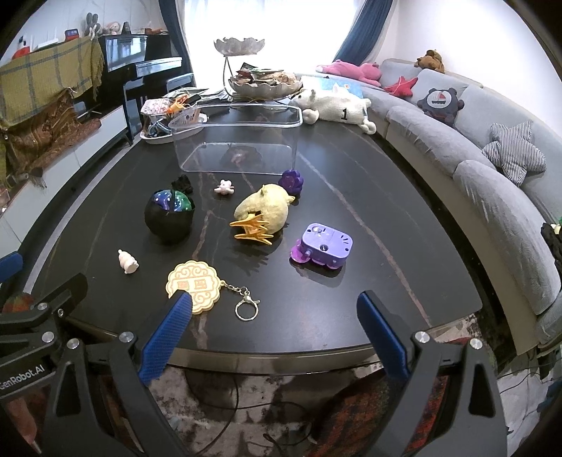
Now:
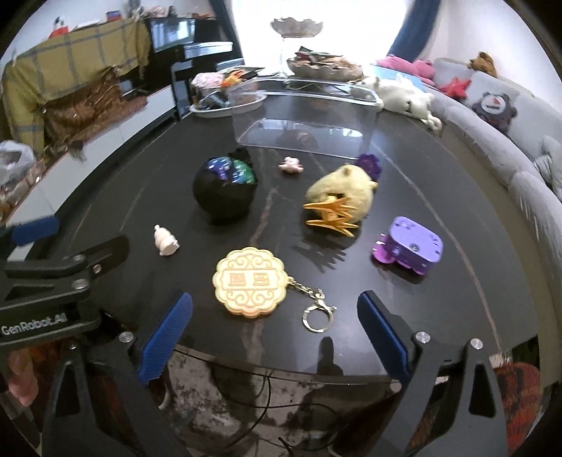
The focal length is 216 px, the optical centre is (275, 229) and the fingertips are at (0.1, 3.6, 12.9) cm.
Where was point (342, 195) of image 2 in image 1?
[259, 212]
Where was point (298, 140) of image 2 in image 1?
[233, 162]
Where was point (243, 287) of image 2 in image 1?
[187, 291]
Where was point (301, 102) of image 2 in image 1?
[240, 122]
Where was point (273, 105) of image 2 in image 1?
[214, 126]
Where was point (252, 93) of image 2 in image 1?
[193, 119]
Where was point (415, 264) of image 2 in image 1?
[327, 261]
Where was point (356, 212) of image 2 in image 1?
[273, 224]
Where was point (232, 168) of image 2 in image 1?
[173, 199]
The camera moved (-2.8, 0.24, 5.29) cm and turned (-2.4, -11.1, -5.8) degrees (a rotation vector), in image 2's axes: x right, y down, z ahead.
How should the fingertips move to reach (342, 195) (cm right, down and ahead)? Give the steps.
Match in image 1: (259, 212)
Lens distortion: small
With the camera's turn undone = (259, 212) rotated by (2.4, 11.1, 5.8) degrees = (303, 203)
Disparity in x = 303 − 342 = -39 px
Pixels from centre = 303 − 275 = 28 px
Depth = (focal length × move right − pixels from centre × move ahead) / disparity = (216 × (-2.8) − 28 × 5.29) / (-39) = (-604.8 − 148.12) / (-39) = -752.92 / (-39) = 19.3 cm
Right of the camera ≈ 6.2 cm
Down from the camera ≈ -3.1 cm
Offset = (right, down, depth) − fingertips = (6.2, -3.1, 19.3) − (0.1, 3.6, 12.9) = (6.1, -6.7, 6.4) cm
Between the fingers? no
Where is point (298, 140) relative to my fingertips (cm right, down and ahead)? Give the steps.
Match in image 1: (233, 162)
Lens distortion: too large to triangulate
Estimated depth ≈ 30.7 cm
Right of the camera ≈ 3.6 cm
Down from the camera ≈ -13.5 cm
Offset = (right, down, depth) − fingertips = (3.6, -13.5, 30.7) − (0.1, 3.6, 12.9) = (3.5, -17.1, 17.8) cm
Between the fingers? no
